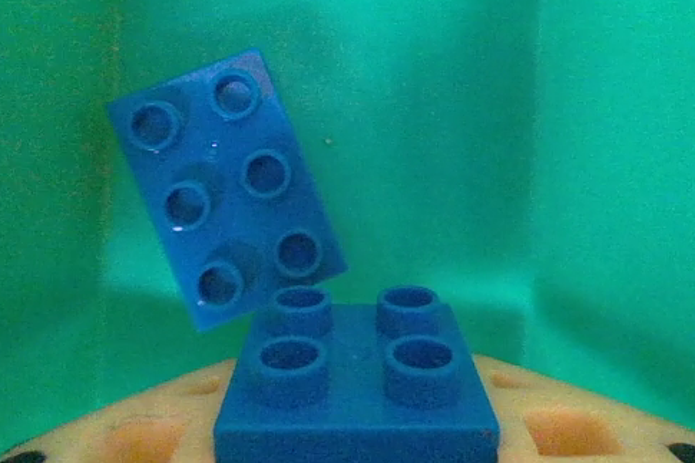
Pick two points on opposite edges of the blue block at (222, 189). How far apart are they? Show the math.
Real size ≈ 3.1 cm
Edge pixels: (152, 218), (301, 157)
Size in the image = √((301 − 152)² + (218 − 157)²) = 161 px
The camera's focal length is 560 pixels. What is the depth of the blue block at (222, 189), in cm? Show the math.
Depth = focal length × real size / size in the image = 560 × 3.1 / 161 = 10.8 cm
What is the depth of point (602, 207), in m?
0.11
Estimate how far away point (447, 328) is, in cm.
8.7
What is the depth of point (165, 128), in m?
0.11
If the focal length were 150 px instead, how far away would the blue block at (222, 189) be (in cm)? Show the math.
Depth = focal length × real size / size in the image = 150 × 3.1 / 161 = 2.9 cm
